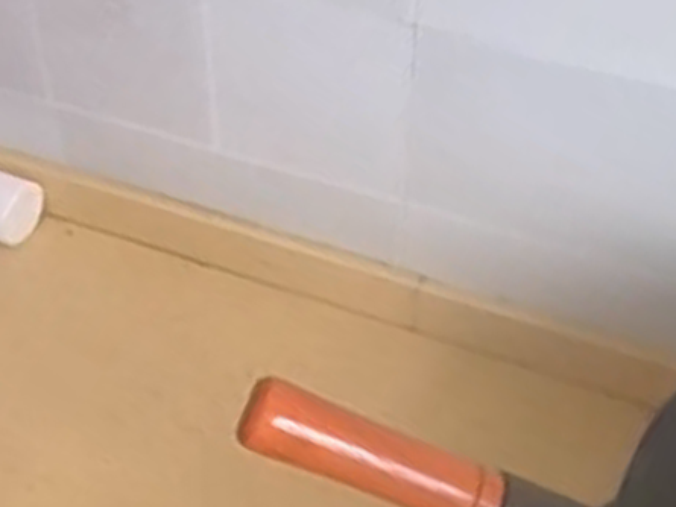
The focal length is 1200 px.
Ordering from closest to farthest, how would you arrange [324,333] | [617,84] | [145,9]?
[617,84] < [145,9] < [324,333]

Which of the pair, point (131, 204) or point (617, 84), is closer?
point (617, 84)

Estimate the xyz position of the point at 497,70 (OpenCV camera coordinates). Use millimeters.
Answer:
(103, -118, 787)

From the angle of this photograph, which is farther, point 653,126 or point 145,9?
point 145,9

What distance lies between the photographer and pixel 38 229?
105.0 centimetres

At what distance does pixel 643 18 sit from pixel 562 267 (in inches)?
8.19

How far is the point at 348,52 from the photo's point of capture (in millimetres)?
819

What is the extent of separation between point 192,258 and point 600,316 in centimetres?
35.1

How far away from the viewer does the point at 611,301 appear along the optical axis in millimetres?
869

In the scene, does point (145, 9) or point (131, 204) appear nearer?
point (145, 9)

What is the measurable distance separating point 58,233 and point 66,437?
22.3 cm

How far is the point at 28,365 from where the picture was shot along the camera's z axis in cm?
95.7

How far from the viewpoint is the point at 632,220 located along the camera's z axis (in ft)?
2.698

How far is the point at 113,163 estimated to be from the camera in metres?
1.007

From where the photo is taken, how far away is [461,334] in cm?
94.3

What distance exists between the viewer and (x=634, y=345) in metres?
0.881

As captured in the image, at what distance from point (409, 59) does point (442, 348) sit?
10.04 inches

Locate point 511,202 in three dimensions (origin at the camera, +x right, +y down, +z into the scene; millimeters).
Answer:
(121, -36, 854)

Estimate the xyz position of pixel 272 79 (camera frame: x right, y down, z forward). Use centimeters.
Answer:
(-4.7, -12.6, 86.9)

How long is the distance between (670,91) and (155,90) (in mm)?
389

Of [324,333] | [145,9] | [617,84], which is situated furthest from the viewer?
[324,333]

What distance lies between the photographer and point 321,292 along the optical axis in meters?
0.989

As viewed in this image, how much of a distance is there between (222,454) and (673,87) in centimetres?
41.1
